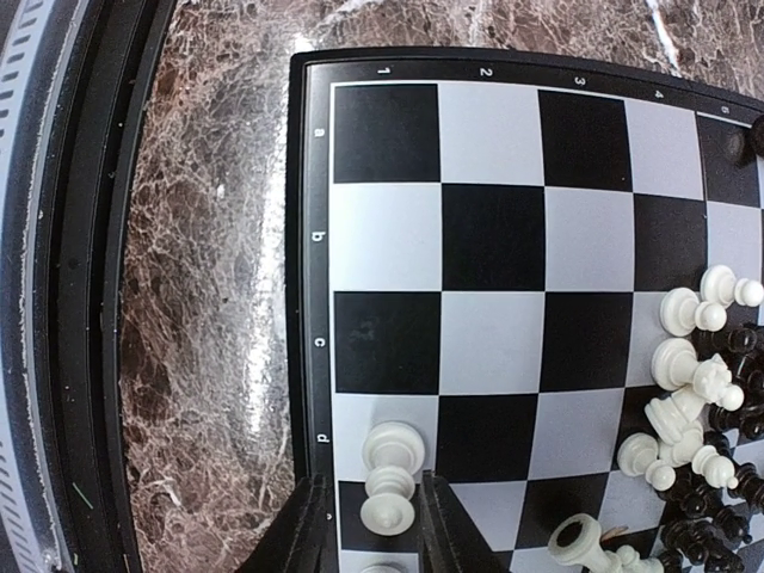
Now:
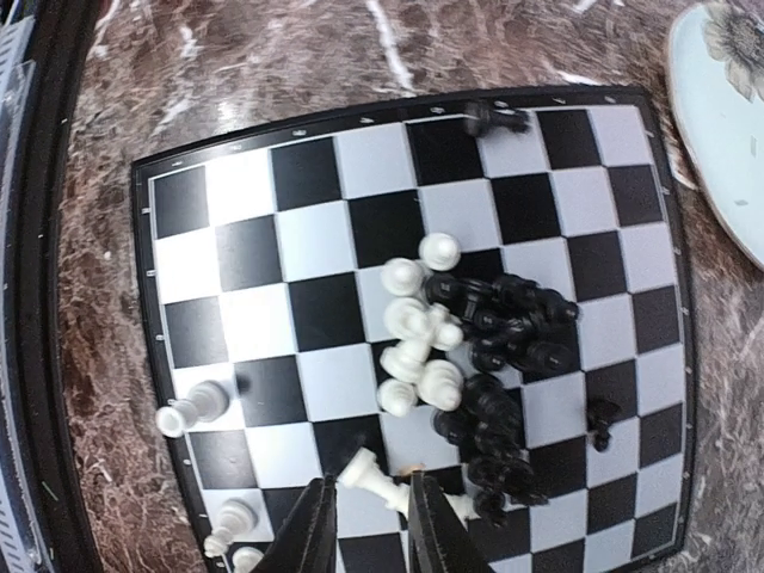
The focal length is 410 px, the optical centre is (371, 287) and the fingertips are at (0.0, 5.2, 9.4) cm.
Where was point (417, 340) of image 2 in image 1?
[699, 399]
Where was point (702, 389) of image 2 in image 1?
out of view
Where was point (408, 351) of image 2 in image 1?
[683, 408]
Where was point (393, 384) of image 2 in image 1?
[642, 442]
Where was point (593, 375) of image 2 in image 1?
out of view
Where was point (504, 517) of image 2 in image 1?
out of view
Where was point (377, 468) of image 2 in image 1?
[598, 541]
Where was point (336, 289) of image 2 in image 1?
[602, 312]
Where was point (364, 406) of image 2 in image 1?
[597, 463]
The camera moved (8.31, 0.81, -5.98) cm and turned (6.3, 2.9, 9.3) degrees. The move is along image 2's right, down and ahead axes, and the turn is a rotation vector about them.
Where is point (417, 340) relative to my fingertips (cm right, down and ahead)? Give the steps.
In image 1: (699, 399)
Lens distortion: too large to triangulate
Depth by eye ≈ 15.6 cm
Right of the camera = (x − centre x) × depth / focal length = (417 − 371) × 15.6 / 410 = 1.8 cm
Down from the camera = (y − centre y) × depth / focal length = (340 − 287) × 15.6 / 410 = 2.0 cm
From the fingertips = (right, down, depth) − fingertips = (1.8, 2.0, 15.6) − (0.0, 5.2, 9.4) = (1.8, -3.2, 6.2) cm
Between the fingers? no
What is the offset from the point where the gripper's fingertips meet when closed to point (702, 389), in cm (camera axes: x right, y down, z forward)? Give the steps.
In image 1: out of view, so can't triangulate
Depth by eye ≈ 18.4 cm
Right of the camera ≈ 19.8 cm
Down from the camera ≈ 6.1 cm
From the fingertips = (right, down, depth) − fingertips = (19.8, 6.1, 18.4) − (0.0, 5.2, 9.4) = (19.8, 0.9, 9.0) cm
Between the fingers? no
